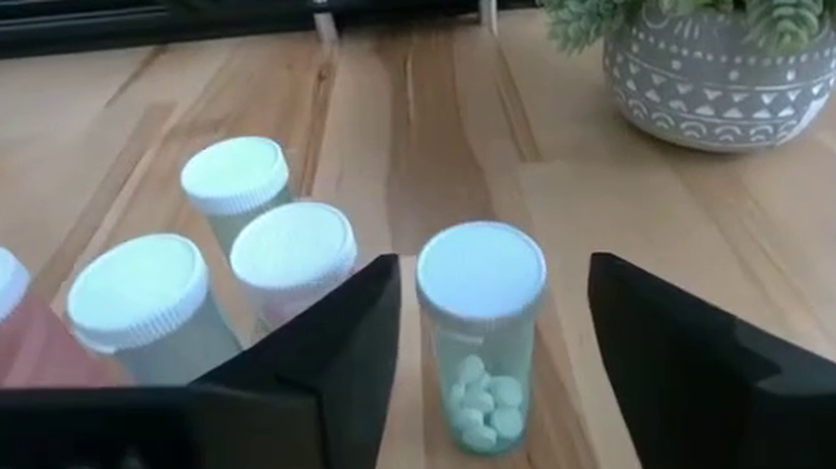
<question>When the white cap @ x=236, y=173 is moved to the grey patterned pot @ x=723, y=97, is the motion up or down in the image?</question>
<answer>Up.</answer>
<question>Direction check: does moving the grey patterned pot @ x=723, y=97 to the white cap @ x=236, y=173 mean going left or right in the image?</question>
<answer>Left.</answer>
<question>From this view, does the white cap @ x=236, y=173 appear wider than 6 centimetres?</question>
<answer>No.</answer>
